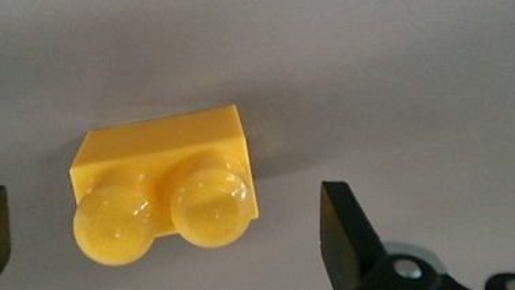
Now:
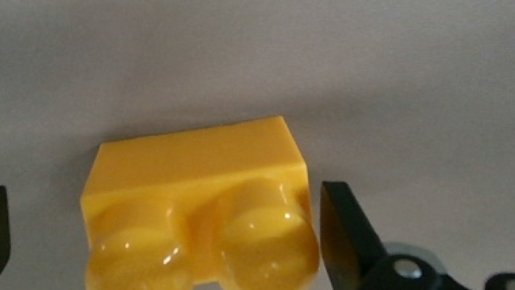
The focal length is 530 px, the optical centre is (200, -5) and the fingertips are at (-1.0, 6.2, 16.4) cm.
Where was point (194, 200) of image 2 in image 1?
[159, 168]
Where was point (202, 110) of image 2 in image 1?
[169, 101]
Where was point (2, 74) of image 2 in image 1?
[6, 76]
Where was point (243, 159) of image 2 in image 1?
[197, 137]
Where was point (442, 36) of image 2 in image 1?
[364, 35]
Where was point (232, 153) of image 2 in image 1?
[190, 133]
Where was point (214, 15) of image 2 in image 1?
[176, 24]
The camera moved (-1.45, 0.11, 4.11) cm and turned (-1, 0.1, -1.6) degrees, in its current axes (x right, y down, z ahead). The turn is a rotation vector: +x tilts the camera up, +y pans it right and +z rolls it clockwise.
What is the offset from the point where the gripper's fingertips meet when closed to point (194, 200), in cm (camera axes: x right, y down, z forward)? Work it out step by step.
Match in image 1: (159, 168)
Lens distortion: small
Corrected for the turn = (159, 168) rotated by (1, -0.1, 1.6) degrees = (154, 157)
Shift in y = 157 - 200 = -43 px
Pixels from centre = 157 - (-5) = 162 px
Depth = (focal length · move down - pixels from centre · move ahead) / shift = (530 · 0.11 - 162 · 4.11) / (-43) = (58.3 - 665.82) / (-43) = -607.52 / (-43) = 14.1 cm
Right of the camera = (x - centre x) · depth / focal length = (194 - 200) · 14.1 / 530 = -0.2 cm
Down from the camera = (y - centre y) · depth / focal length = (200 - (-5)) · 14.1 / 530 = 5.5 cm
From the fingertips = (right, down, depth) - fingertips = (-0.2, 5.5, 14.1) - (-1.0, 6.2, 16.4) = (0.8, -0.7, -2.3) cm
Between the fingers? yes
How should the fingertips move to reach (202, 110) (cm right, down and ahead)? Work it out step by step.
Match in image 1: (169, 101)
Lens distortion: small
Corrected for the turn = (169, 101) rotated by (1, -0.1, 1.6) degrees = (165, 91)
Shift in x = 165 - 202 = -37 px
Pixels from centre = 165 - 200 = -35 px
Depth = (focal length · move right - pixels from centre · move ahead) / shift = (530 · (-1.45) - (-35) · 4.11) / (-37) = (-768.5 - (-143.85)) / (-37) = -624.65 / (-37) = 16.9 cm
Right of the camera = (x - centre x) · depth / focal length = (202 - 200) · 16.9 / 530 = 0.1 cm
Down from the camera = (y - centre y) · depth / focal length = (110 - (-5)) · 16.9 / 530 = 3.7 cm
From the fingertips = (right, down, depth) - fingertips = (0.1, 3.7, 16.9) - (-1.0, 6.2, 16.4) = (1.1, -2.5, 0.5) cm
Between the fingers? no
